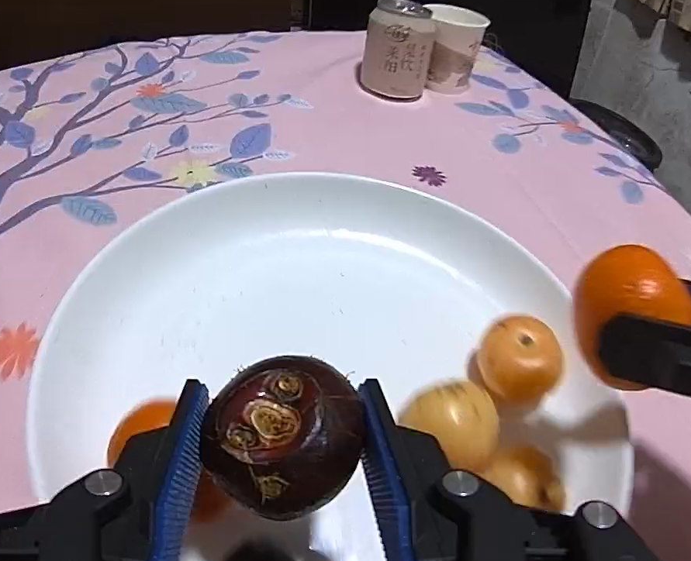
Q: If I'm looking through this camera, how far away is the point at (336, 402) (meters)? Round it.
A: 0.11 m
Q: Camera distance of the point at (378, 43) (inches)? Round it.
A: 16 in
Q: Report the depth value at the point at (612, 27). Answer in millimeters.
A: 1317 mm
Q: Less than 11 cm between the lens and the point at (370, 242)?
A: no
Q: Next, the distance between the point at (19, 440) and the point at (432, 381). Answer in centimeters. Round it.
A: 19 cm
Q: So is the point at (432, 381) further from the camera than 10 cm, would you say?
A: yes
